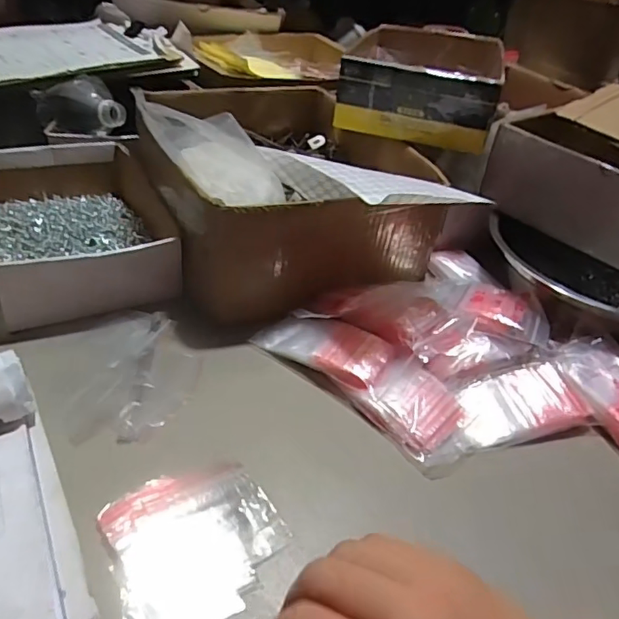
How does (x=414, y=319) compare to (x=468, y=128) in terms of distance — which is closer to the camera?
(x=414, y=319)

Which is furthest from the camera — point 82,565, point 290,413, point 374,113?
point 374,113

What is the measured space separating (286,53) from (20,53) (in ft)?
1.51

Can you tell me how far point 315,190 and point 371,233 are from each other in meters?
0.11

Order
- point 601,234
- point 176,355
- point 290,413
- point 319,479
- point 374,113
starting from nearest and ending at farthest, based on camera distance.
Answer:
point 319,479 < point 290,413 < point 176,355 < point 601,234 < point 374,113

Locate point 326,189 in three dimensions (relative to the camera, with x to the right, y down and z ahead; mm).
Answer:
(18, -130, 575)

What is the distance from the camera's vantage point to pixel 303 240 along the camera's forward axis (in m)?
0.49

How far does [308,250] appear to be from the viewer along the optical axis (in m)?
0.51

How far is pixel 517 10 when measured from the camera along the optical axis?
1.22 metres

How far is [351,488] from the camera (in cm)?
36.3

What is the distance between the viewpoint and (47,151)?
0.62 meters

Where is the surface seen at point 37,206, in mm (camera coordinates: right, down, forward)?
(-306, -115, 597)

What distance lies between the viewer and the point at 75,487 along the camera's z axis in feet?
1.13

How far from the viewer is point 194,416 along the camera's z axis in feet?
1.33

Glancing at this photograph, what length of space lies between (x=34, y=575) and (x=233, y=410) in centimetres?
16.5

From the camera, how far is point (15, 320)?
1.510 ft

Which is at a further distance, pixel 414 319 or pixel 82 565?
pixel 414 319

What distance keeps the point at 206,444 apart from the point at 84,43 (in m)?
0.66

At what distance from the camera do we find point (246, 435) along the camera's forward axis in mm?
394

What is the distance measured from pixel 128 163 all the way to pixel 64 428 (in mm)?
373

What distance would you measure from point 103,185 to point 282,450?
449 millimetres

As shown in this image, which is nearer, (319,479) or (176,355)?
(319,479)

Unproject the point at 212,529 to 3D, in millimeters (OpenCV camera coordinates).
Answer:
(-61, 138, 332)
